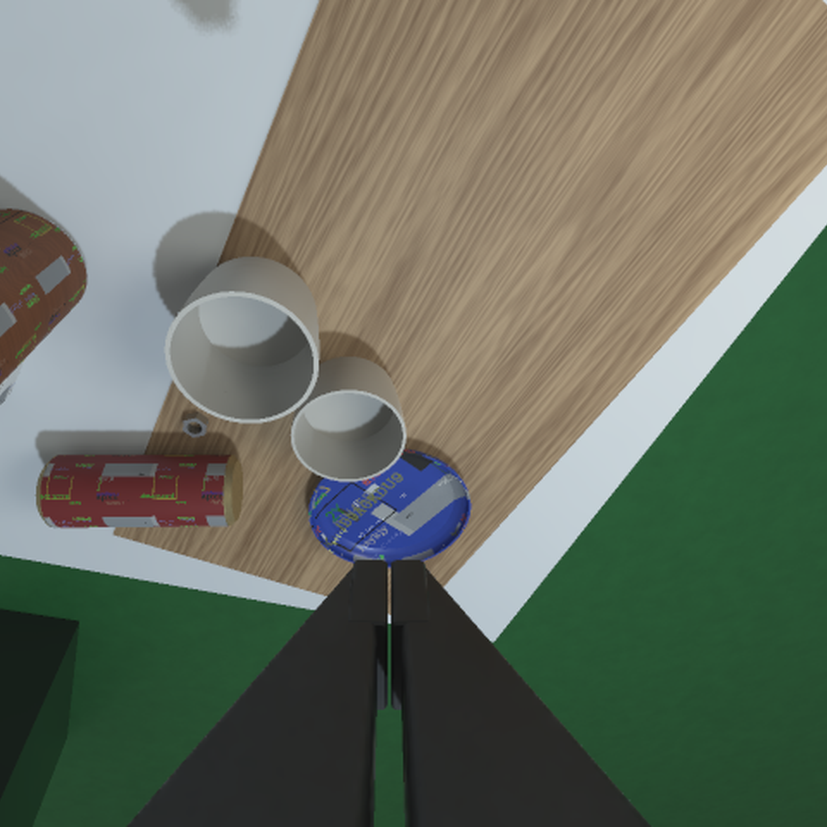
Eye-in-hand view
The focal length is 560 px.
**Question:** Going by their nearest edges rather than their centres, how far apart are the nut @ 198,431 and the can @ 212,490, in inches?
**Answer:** 0.5

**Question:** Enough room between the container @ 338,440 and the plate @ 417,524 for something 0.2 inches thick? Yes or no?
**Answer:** yes

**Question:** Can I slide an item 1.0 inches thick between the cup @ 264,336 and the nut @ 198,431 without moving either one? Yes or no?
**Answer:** yes

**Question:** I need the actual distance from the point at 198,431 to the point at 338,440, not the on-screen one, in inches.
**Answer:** 4.0

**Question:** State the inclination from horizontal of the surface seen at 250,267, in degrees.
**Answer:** 86

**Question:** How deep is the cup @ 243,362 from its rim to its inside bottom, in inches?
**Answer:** 2.3

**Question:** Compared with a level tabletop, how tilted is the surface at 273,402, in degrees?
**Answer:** 88

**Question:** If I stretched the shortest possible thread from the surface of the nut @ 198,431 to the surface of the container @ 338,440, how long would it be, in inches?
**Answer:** 2.7

